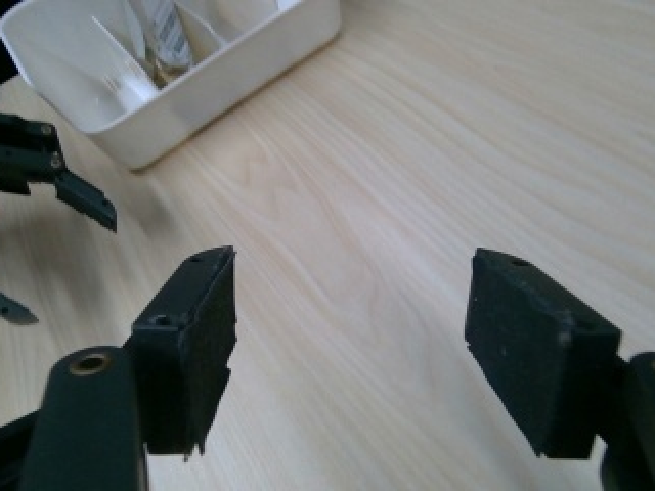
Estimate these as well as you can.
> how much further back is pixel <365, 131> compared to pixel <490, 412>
4.2 inches
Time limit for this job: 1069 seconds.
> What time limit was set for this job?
1069 seconds.
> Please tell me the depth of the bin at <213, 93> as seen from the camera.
12.7 inches
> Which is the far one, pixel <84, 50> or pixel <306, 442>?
pixel <84, 50>
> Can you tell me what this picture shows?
Black gripper jaws are held open above a pale wood-grain surface, with a white container holding a few items at the upper left and part of another dark gripper at the left edge.
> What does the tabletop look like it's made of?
It looks like light-coloured wood or a wood-grain laminate.
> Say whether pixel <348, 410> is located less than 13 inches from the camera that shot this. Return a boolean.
true
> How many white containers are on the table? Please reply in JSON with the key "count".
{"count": 1}
